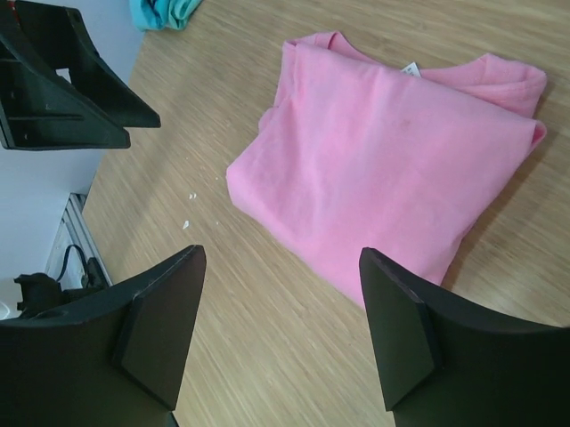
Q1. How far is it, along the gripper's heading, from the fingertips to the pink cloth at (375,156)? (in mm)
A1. Approx. 123 mm.

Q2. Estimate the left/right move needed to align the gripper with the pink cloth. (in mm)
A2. 70 mm to the right, more or less.

